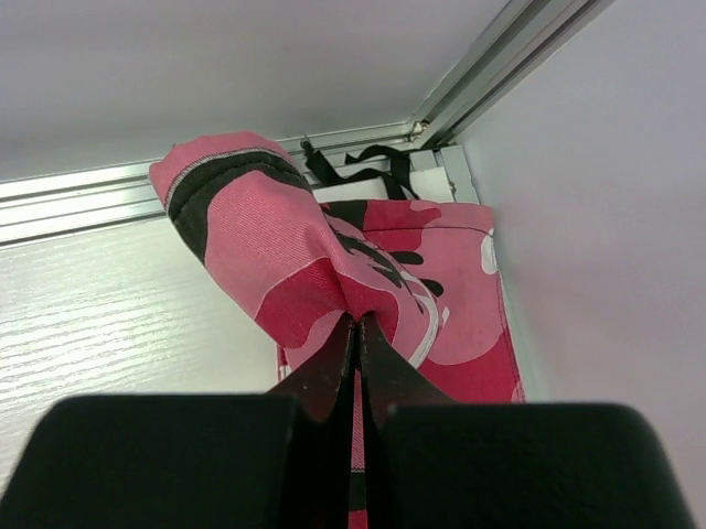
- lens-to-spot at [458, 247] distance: 13.0 in
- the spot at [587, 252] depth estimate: 10.8 in
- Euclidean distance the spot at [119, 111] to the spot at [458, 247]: 9.6 in
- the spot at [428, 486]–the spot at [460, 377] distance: 11.9 in
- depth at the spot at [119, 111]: 10.1 in
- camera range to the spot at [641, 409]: 10.5 in
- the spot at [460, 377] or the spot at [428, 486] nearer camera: the spot at [428, 486]
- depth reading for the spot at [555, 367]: 12.8 in
